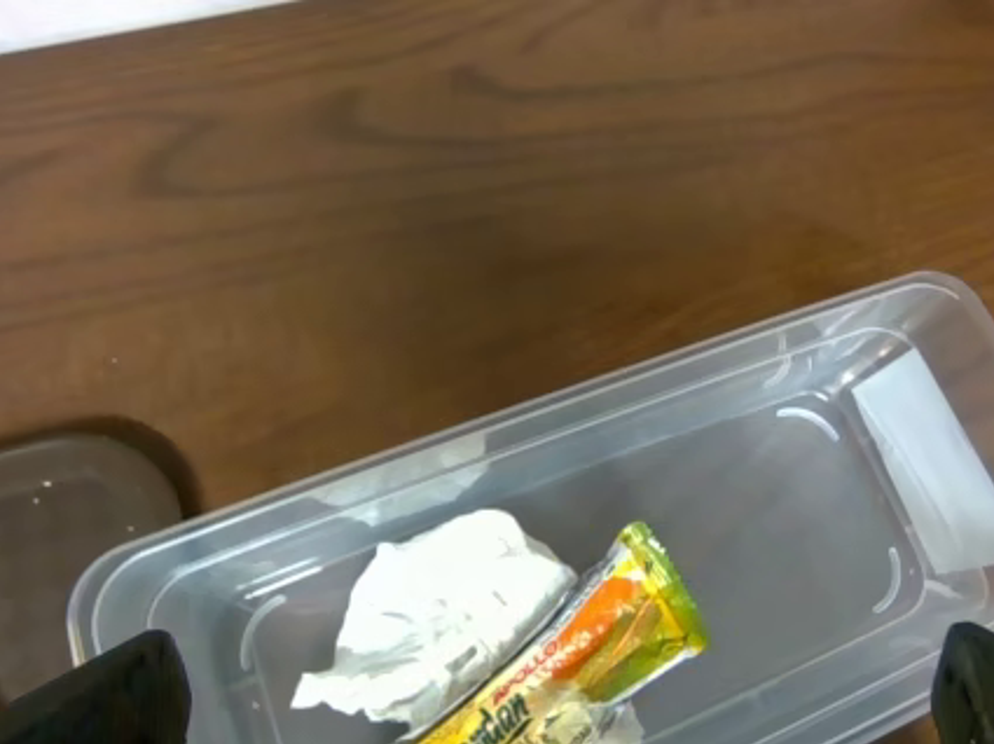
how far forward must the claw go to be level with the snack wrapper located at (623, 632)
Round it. 6 inches.
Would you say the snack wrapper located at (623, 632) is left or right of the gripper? Right.
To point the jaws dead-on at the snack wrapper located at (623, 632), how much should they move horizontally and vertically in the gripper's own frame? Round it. Right 1 inch / down 5 inches.
